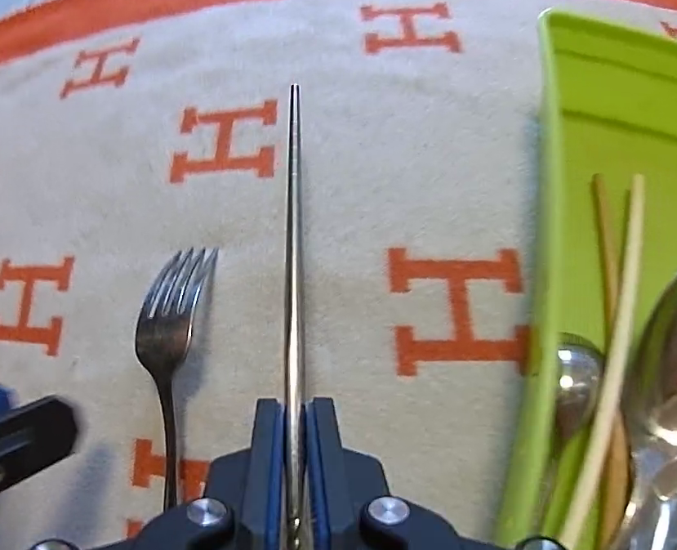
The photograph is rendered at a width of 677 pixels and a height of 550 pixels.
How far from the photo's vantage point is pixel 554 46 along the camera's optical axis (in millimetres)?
166

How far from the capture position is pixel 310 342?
16.3 centimetres

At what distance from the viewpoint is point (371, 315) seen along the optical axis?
0.165 m

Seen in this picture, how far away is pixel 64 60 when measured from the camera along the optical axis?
0.863 ft

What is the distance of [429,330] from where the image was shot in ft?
0.525

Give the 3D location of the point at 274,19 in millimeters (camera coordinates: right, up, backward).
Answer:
(-32, 139, -244)

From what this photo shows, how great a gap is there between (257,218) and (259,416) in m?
0.095

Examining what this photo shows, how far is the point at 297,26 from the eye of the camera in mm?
238

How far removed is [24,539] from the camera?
0.460 feet

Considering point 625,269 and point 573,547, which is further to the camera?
point 625,269

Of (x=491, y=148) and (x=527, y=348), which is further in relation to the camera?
(x=491, y=148)

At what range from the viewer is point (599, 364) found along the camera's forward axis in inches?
5.52

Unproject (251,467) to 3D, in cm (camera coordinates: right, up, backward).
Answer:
(-1.6, -3.7, -9.1)

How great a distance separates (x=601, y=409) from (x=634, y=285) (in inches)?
1.73

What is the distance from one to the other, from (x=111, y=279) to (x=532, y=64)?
0.209 metres

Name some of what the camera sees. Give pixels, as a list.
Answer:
- metal chopstick (293, 243)

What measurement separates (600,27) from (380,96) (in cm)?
9.9
